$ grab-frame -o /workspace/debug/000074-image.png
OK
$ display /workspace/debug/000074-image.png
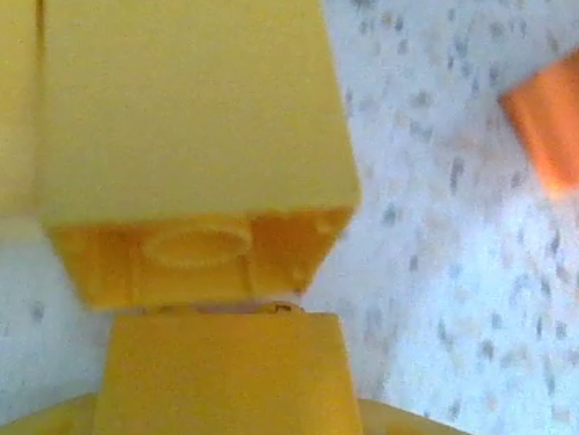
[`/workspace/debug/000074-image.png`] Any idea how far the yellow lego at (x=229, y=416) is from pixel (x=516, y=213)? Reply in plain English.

It's about 63 mm.

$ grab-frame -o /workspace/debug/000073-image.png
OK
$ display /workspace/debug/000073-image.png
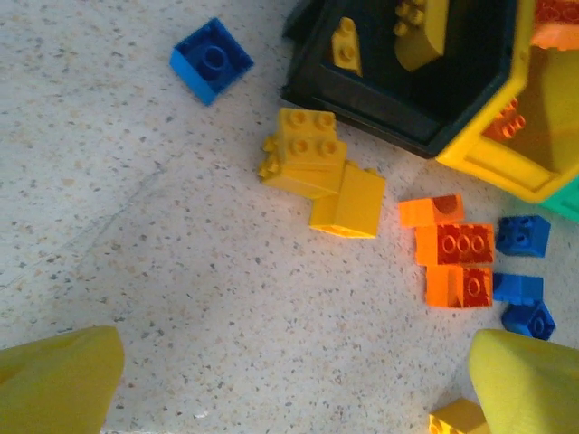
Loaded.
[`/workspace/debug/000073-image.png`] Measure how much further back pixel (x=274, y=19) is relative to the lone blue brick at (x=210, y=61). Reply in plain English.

Pixel (x=274, y=19) sits 35 mm further back.

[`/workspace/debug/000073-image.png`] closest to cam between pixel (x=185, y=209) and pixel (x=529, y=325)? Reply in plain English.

Pixel (x=185, y=209), I think.

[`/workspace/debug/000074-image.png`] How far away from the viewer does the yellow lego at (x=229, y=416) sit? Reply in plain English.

Looks like 75 mm.

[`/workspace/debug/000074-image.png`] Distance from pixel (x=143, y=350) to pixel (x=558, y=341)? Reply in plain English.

The distance is about 70 mm.

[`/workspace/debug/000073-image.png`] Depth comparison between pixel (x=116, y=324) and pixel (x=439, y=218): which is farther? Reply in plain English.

The farther one is pixel (x=439, y=218).

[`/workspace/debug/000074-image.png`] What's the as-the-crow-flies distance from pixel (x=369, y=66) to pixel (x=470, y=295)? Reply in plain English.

Estimated: 42 mm.

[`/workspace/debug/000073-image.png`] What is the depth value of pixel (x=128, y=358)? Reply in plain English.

About 182 mm.

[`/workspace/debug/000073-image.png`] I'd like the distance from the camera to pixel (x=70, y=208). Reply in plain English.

Around 175 mm.

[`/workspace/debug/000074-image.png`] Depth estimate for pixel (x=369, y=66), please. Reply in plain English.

Pixel (x=369, y=66) sits about 110 mm away.

